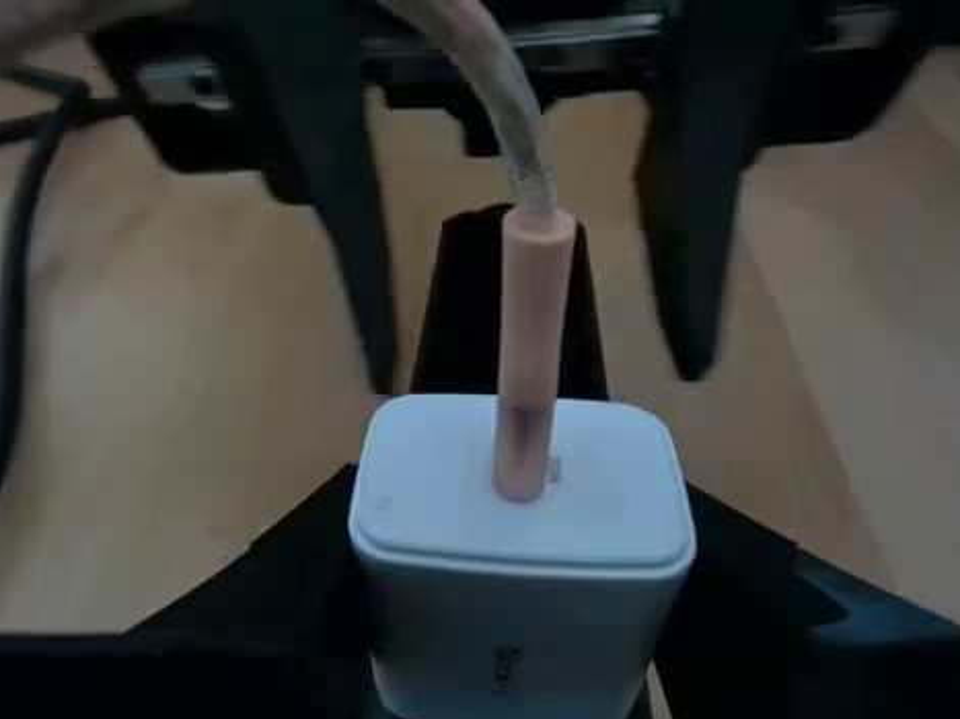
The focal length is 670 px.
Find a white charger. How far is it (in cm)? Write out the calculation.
Position in the image: (519, 512)
Endpoints: (358, 556), (684, 575)
Size in the image = √((684 - 358)² + (575 - 556)²) = 327 px
Actual size ≈ 3.7 cm
Distance = focal length · actual size / size in the image = 670 · 3.7 / 327 = 7.6 cm
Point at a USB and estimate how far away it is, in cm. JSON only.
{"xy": [527, 337], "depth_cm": 7.3}
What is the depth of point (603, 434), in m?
0.087
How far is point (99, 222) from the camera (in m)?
0.293
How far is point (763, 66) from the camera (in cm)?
12.6
